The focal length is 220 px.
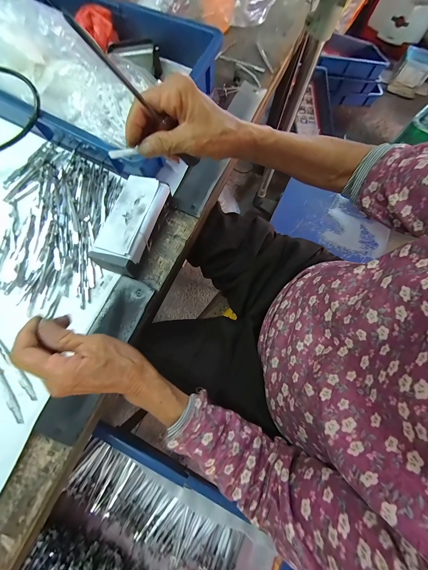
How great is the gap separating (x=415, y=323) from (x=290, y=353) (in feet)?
0.458

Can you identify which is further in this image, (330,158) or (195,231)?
(195,231)

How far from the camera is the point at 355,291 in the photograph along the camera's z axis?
0.262 m

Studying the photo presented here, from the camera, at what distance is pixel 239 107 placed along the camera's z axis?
47.5 cm

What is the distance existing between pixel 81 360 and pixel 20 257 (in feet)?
0.805

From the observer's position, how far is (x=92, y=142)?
0.330 meters

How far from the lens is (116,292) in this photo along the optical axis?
1.059ft

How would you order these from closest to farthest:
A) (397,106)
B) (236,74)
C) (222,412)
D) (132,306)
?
(222,412) < (132,306) < (236,74) < (397,106)

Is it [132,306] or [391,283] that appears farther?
[132,306]

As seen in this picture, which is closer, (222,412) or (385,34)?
(222,412)

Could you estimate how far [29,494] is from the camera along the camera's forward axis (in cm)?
25.9

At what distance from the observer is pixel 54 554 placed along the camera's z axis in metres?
0.341

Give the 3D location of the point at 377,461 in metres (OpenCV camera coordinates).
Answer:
(0.128, 0.139, 0.176)

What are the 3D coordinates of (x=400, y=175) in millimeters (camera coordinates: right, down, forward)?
(201, -118, 240)

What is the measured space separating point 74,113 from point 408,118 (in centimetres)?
211.9

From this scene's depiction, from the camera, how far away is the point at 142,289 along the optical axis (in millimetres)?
327

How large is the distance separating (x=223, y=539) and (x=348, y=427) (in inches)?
14.74

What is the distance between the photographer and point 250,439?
0.827 feet

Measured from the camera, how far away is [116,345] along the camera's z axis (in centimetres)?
21.4

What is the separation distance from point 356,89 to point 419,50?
574mm

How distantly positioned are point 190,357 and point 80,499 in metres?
0.303

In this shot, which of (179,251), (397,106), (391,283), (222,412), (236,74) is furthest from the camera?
(397,106)

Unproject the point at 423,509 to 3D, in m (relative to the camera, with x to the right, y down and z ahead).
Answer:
(0.132, 0.142, 0.141)
